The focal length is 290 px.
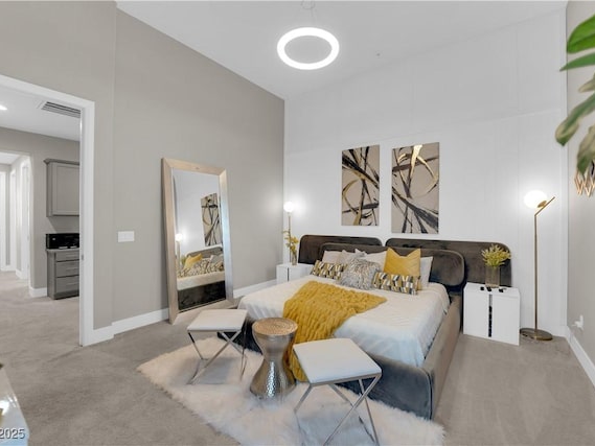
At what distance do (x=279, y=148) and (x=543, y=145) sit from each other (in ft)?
12.8

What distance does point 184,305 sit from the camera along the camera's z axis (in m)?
3.81

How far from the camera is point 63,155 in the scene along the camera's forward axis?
5.44 metres

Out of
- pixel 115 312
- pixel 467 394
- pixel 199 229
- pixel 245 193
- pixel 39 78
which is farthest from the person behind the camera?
pixel 245 193

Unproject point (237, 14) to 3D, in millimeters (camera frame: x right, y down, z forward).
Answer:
(-692, -2429, 3322)

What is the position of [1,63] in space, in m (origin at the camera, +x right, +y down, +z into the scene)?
(-2.52, -1.36, 2.46)

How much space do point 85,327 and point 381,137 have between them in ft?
14.6

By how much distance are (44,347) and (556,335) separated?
545 cm

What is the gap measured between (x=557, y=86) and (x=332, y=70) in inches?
112

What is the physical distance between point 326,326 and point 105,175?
2.77 m

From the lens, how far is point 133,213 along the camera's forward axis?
11.2 ft

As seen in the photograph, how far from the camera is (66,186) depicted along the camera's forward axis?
17.1 ft

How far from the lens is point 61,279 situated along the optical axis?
4.71 m

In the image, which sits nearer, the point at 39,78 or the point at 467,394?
the point at 467,394

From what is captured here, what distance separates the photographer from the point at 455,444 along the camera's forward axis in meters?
1.66

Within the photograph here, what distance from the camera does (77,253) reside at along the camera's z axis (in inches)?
189

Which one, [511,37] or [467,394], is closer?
[467,394]

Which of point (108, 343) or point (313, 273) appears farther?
point (313, 273)

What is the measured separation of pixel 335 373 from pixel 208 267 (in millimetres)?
2958

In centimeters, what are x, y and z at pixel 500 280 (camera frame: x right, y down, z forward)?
(242, 69, 339)

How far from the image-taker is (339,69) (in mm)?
4425

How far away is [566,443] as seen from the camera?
166 cm

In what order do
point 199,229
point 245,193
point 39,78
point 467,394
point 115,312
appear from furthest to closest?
point 245,193, point 199,229, point 115,312, point 39,78, point 467,394
